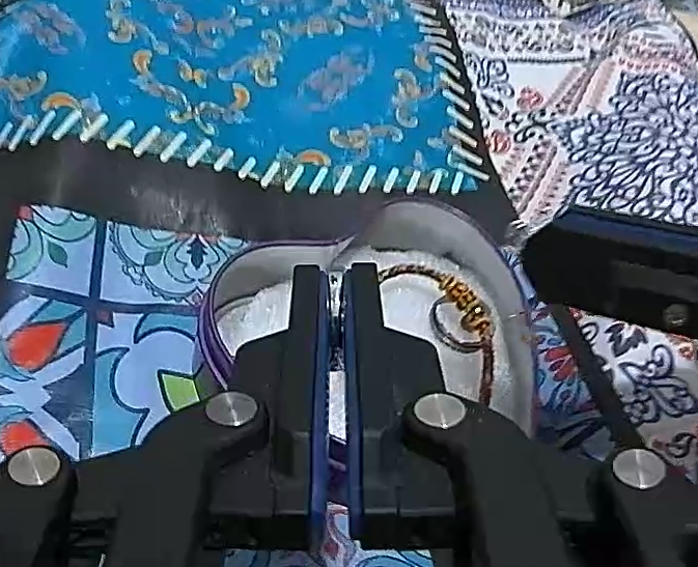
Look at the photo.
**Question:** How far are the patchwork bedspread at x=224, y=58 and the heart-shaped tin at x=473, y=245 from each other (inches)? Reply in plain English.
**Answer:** 5.6 inches

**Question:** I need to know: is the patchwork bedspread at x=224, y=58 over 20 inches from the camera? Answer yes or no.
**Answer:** No.

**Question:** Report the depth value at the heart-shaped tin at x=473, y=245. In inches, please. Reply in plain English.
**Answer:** It's 8.3 inches away.

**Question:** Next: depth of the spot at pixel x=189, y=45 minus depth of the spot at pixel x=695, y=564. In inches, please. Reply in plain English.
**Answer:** Just about 7.6 inches.

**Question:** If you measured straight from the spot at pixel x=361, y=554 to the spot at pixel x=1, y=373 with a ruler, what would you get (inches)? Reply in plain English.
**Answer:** roughly 4.5 inches

